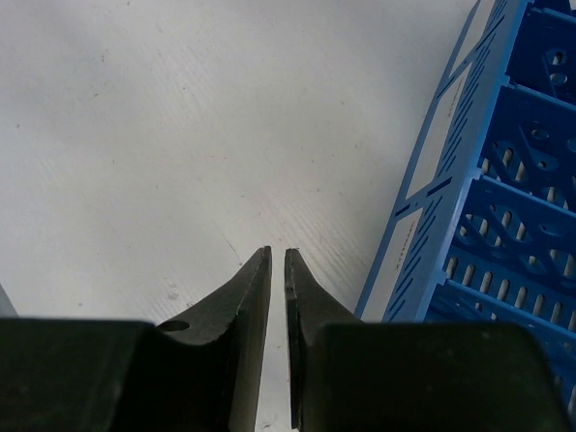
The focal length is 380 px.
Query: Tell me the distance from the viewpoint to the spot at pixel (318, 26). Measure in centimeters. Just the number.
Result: 32.9
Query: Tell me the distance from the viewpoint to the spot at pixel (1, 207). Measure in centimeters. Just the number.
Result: 29.3
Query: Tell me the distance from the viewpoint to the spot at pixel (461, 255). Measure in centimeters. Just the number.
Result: 28.7
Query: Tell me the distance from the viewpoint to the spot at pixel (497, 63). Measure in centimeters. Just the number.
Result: 19.0
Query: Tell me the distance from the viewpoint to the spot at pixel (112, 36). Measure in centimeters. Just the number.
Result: 32.3
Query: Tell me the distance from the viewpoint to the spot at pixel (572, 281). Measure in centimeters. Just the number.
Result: 25.5
